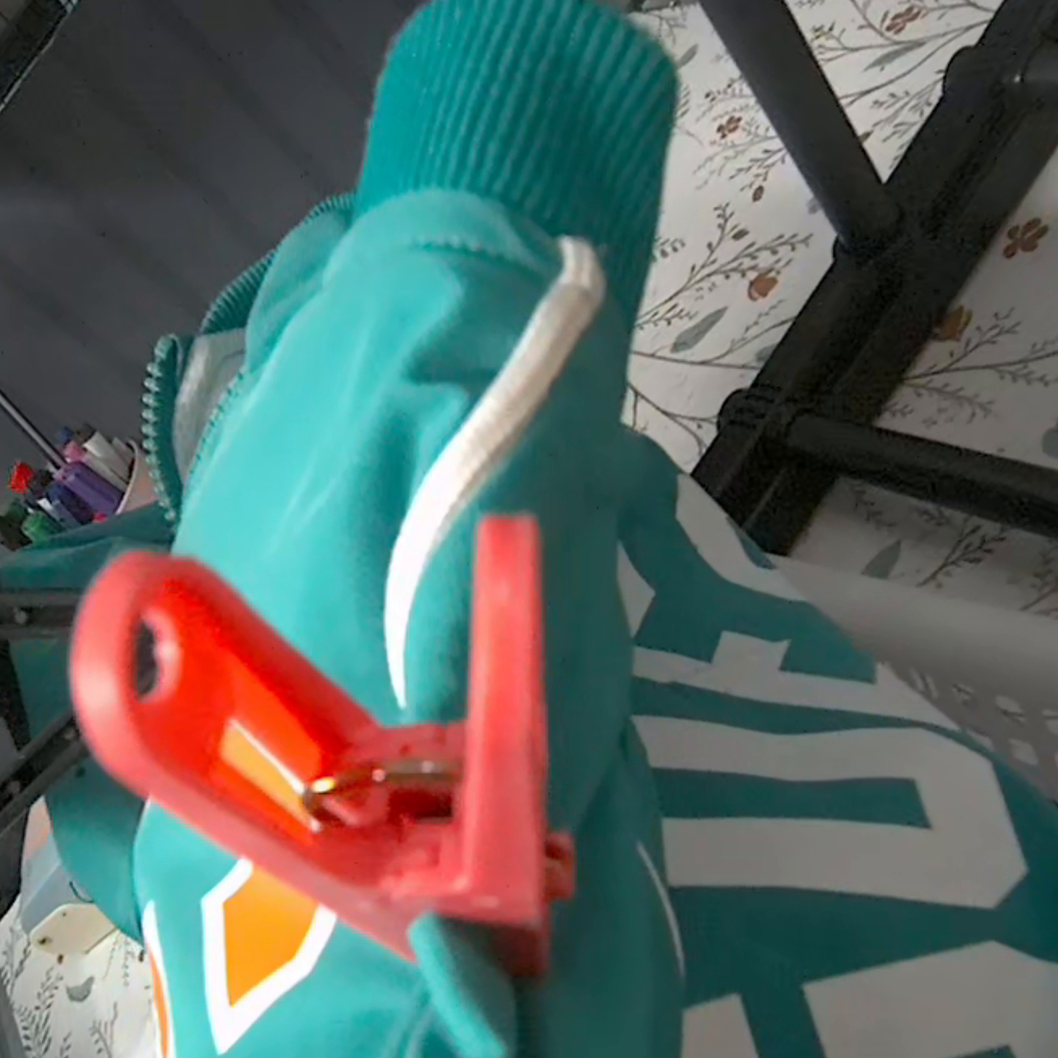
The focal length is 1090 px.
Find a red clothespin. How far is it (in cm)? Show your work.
Location: (382, 816)
Endpoints: (126, 786), (546, 743)
Span in pixels = √((546 - 126)² + (786 - 743)²) = 422 px
Actual span ≈ 2.9 cm
Distance from the camera = focal length × actual span / span in pixels = 1090 × 2.9 / 422 = 7.5 cm
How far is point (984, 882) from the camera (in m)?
0.145
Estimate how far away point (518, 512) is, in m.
0.092
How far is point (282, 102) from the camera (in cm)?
67.9
